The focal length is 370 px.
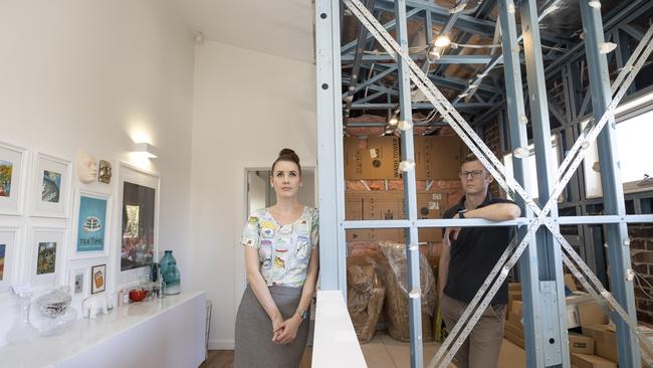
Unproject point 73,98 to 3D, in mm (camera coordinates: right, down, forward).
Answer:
(-1554, -528, 2273)

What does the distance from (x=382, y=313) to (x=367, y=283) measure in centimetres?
53

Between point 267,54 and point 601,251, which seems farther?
point 267,54

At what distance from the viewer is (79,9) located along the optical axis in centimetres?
233

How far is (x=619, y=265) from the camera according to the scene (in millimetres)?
1315

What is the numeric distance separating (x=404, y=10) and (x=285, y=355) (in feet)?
4.81

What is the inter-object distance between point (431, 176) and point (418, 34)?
1.94 meters

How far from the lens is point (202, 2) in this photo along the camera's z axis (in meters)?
3.45

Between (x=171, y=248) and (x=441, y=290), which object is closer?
(x=441, y=290)

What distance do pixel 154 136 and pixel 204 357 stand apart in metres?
2.06

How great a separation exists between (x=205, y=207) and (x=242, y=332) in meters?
2.64

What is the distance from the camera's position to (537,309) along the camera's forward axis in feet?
4.14

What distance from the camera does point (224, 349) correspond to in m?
3.82

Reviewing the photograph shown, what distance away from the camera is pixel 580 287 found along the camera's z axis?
299 cm

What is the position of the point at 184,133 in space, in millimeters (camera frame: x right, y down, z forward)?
(-1507, -538, 3918)

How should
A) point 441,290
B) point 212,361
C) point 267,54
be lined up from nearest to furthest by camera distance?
1. point 441,290
2. point 212,361
3. point 267,54

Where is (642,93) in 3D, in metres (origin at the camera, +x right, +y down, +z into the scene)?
(1.94, -0.56, 2.27)

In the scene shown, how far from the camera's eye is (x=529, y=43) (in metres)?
1.38

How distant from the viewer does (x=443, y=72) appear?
12.0 feet

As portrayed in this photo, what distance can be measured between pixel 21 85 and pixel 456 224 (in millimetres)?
2175

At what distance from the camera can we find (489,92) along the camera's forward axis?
155 inches

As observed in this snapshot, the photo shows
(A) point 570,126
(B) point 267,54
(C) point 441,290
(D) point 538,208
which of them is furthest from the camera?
(B) point 267,54
